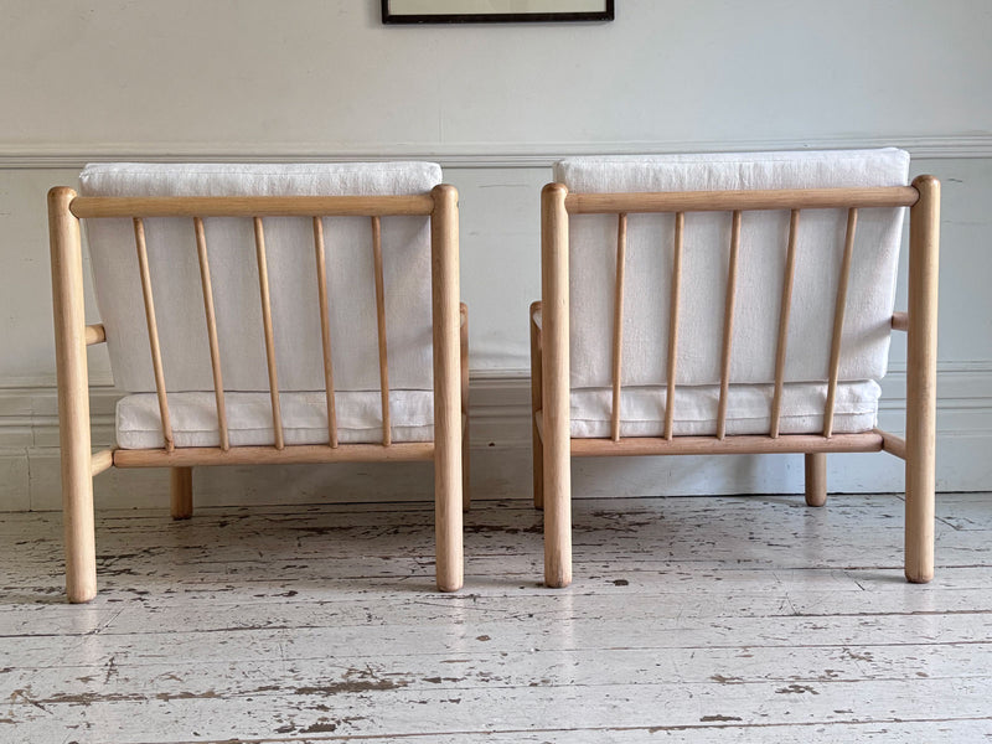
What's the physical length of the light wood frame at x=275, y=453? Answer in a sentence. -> I'd guess 0.71 m.
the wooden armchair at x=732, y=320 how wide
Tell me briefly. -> Looks like 0.72 m.
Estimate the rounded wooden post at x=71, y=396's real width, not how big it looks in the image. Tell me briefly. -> About 0.05 m, judging by the image.
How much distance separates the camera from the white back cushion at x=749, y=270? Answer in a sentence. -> It's about 2.48 m away.
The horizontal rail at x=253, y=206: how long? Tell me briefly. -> Around 0.62 m, longest side.
